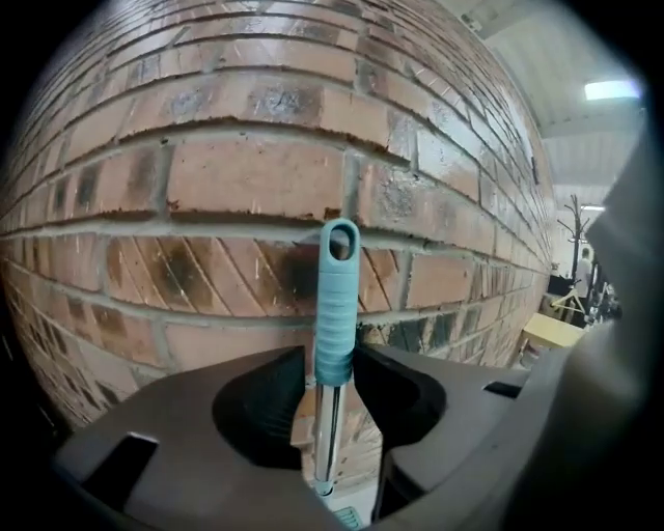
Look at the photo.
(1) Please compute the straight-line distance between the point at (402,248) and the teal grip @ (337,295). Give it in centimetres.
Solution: Roughly 6.5 centimetres.
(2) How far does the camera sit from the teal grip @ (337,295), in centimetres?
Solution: Roughly 8.7 centimetres.
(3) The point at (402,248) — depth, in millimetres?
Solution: Roughly 115 millimetres.
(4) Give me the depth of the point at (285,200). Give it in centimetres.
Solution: Roughly 8.5 centimetres.
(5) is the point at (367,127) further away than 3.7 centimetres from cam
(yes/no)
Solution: Yes.
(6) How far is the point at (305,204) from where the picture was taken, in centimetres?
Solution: Roughly 8.9 centimetres.
